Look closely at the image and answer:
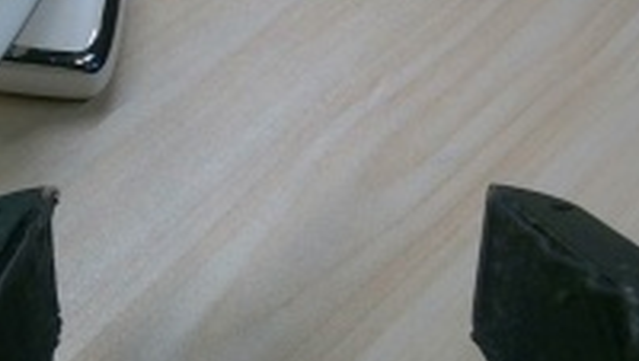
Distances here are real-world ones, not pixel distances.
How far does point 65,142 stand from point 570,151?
112mm

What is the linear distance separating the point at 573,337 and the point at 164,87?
10.1 cm

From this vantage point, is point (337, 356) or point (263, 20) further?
point (263, 20)

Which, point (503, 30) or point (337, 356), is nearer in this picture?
point (337, 356)

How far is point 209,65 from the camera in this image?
0.511 feet

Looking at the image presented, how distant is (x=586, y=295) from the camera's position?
0.251 ft

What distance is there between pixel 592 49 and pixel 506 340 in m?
0.11

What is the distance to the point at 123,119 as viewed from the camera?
0.14 meters

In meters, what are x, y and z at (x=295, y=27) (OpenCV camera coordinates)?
(-0.006, -0.037, 0.166)

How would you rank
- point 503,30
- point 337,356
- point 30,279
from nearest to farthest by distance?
point 30,279
point 337,356
point 503,30

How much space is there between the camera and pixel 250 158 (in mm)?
146

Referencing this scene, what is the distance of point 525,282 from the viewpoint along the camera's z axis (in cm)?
8.8

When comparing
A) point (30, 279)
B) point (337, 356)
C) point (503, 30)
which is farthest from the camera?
point (503, 30)

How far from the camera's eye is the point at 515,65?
176mm

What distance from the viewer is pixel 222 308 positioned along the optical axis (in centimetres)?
12.9

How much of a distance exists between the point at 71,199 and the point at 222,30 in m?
0.06

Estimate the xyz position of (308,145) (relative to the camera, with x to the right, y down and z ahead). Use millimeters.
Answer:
(-3, -8, 151)

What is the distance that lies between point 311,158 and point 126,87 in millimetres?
43

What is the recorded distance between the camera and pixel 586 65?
18.1 centimetres

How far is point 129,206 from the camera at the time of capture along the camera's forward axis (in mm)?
134

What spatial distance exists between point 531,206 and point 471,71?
0.278 ft

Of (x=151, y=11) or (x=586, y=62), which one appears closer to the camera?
(x=151, y=11)

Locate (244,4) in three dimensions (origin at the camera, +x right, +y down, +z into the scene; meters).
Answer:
(-0.018, -0.043, 0.167)
